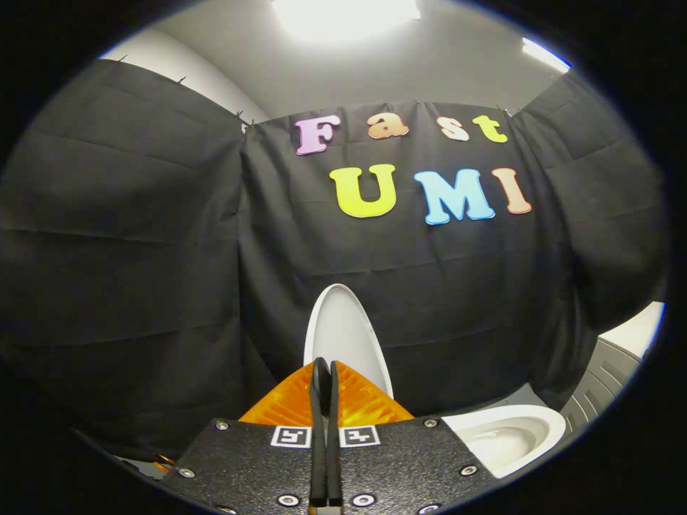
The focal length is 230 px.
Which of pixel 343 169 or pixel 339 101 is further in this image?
pixel 339 101

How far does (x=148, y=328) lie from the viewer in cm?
51.5

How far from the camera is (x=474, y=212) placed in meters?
0.93

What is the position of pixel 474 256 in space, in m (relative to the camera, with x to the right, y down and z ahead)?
(0.568, -0.011, 0.904)

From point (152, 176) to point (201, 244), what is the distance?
38.7cm

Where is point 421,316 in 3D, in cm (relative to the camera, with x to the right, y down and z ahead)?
(32.2, 27.5, 90.1)

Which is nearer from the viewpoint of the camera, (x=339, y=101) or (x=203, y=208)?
(x=203, y=208)

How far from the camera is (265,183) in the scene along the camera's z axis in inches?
41.60

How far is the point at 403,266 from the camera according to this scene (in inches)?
37.24

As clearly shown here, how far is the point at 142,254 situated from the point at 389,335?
0.99m

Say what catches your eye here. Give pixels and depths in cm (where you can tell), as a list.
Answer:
- grey cabinet (607, 378)
- toilet lid (343, 336)
- black cloth wall (137, 286): 52.0 cm
- toilet bowl (506, 436)

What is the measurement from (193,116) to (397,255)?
127.7 cm

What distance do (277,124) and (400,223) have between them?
3.321 feet

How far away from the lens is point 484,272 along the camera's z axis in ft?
2.91

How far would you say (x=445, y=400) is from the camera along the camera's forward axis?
829 mm

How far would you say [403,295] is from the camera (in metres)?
0.93

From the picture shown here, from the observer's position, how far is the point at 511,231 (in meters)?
0.89
